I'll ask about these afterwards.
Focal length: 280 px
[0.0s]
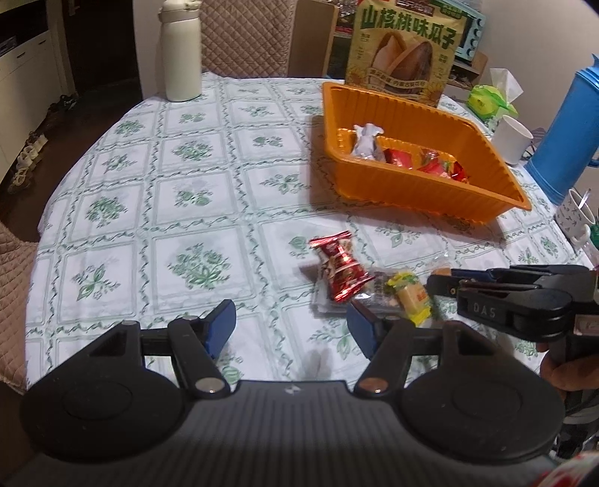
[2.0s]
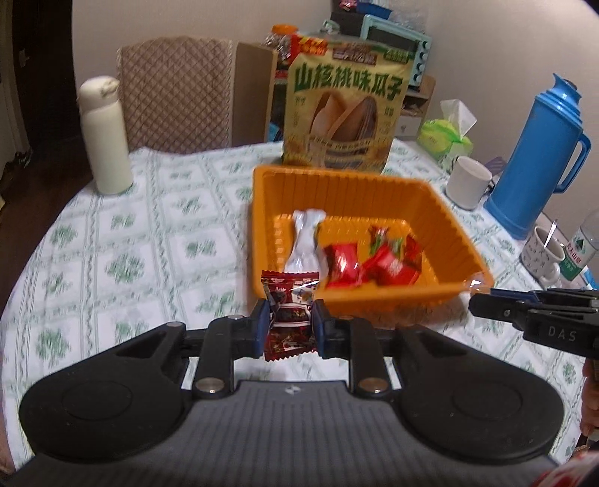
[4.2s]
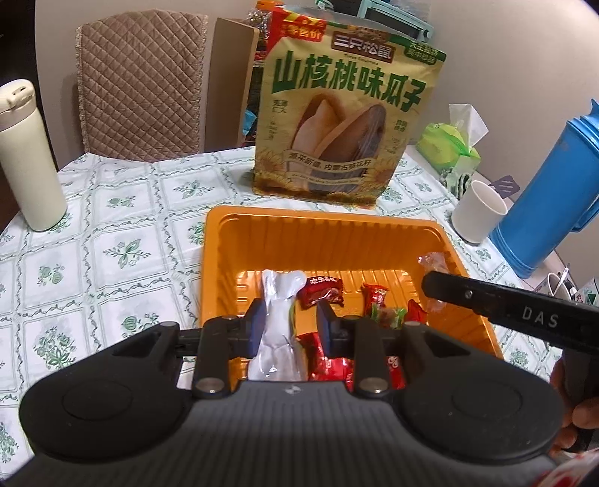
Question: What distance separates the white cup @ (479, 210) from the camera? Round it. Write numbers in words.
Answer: Thirty-seven centimetres.

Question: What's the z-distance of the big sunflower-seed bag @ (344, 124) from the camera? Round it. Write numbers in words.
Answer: Thirty centimetres.

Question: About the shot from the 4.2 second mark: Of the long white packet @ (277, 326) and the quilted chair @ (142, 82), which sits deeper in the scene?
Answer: The quilted chair.

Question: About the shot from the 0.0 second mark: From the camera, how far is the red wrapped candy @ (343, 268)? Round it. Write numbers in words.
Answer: Twenty centimetres.

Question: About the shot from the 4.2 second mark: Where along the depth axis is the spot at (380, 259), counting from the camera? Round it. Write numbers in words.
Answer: Thirty-two centimetres.

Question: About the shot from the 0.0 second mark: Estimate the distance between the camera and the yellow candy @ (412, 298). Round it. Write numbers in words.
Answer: Twenty centimetres.

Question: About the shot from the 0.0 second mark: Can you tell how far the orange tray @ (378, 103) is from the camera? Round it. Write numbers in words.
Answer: Thirty-eight centimetres.

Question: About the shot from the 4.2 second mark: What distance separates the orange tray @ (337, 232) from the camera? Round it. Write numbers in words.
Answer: Twenty-nine centimetres.

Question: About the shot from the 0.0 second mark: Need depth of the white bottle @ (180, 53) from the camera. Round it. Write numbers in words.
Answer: Thirty-five centimetres.

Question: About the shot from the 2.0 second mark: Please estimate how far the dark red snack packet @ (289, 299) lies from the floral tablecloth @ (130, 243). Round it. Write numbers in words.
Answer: Twenty-seven centimetres.

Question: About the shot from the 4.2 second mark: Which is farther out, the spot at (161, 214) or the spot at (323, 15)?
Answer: The spot at (161, 214).

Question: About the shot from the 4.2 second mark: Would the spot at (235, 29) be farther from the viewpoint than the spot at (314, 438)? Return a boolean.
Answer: True

